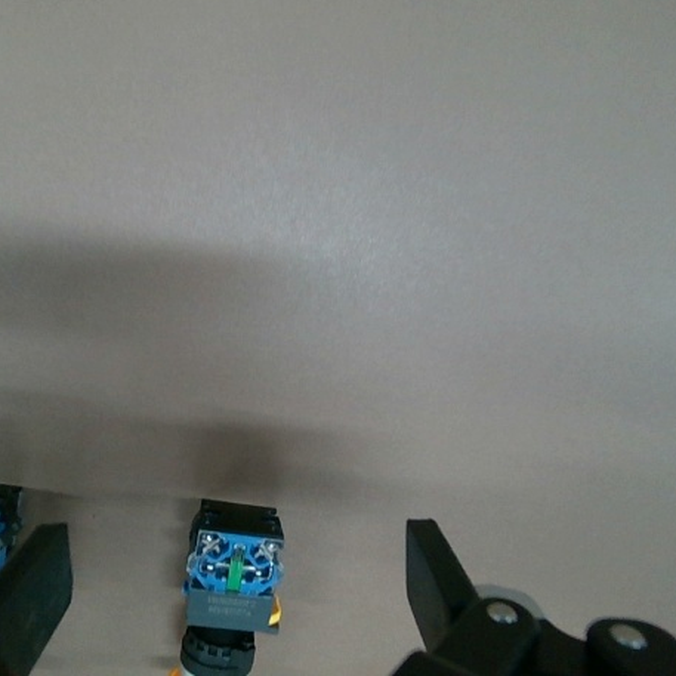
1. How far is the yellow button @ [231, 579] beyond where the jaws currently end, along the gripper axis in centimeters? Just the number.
4.7
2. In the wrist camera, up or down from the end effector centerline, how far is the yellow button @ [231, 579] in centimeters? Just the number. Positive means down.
4.3
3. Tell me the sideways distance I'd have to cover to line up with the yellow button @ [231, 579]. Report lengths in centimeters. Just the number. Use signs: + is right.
-0.6
